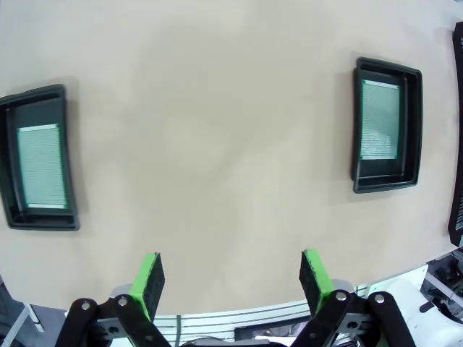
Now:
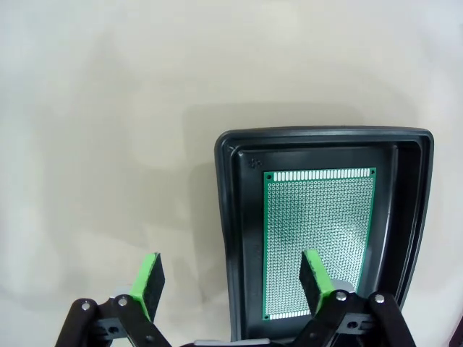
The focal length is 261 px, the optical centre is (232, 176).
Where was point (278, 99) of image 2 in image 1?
[365, 51]
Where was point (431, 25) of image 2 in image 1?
[419, 29]
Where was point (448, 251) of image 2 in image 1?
[435, 140]
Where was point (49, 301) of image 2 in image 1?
[228, 158]
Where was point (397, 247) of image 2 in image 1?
[412, 122]
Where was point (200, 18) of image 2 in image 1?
[337, 13]
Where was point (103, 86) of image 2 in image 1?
[298, 30]
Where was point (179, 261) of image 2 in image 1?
[326, 118]
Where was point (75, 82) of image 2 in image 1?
[283, 24]
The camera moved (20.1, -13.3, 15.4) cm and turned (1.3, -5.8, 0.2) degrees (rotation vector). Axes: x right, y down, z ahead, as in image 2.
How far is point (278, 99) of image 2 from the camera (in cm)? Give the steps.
In image 1: (365, 51)
Lens distortion: too large to triangulate
Estimated depth ≈ 15.2 cm
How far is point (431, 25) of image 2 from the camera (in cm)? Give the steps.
In image 1: (419, 29)
Lens distortion: too large to triangulate
Estimated depth ≈ 13.9 cm
